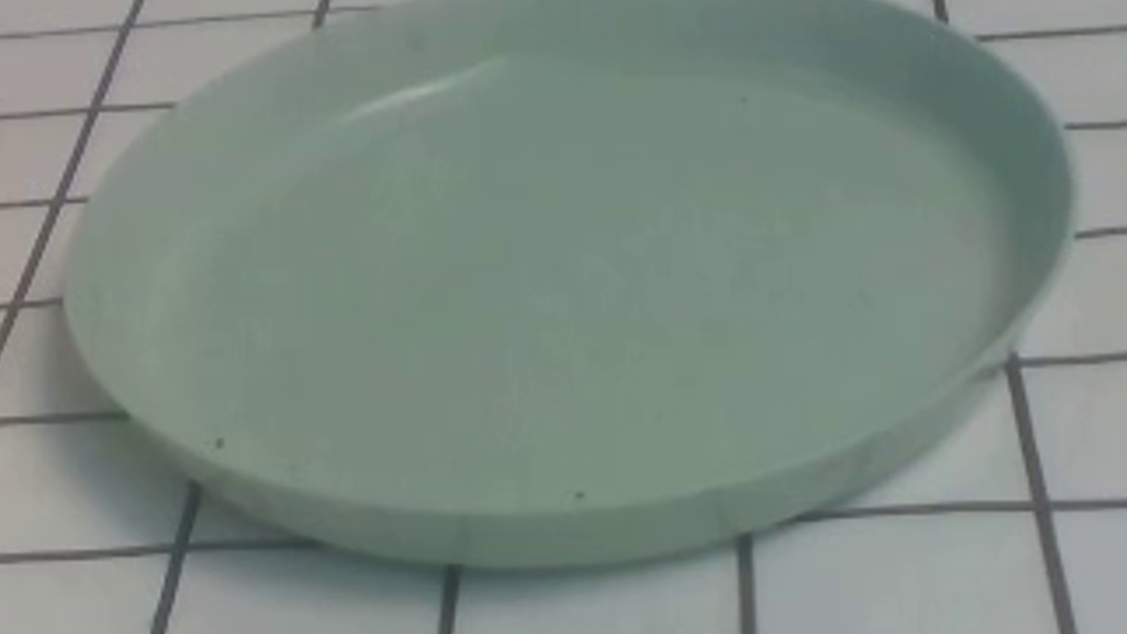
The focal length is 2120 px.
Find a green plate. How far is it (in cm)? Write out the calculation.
Location: (551, 271)
Endpoints: (67, 312), (1068, 229)
Apparent size = √((1068 − 67)² + (312 − 229)²) = 1004 px
Real size ≈ 18.8 cm
Depth = focal length × real size ÷ apparent size = 2120 × 18.8 ÷ 1004 = 39.7 cm
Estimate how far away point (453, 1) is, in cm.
48.8
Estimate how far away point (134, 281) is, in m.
0.422
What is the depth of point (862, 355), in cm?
39.0
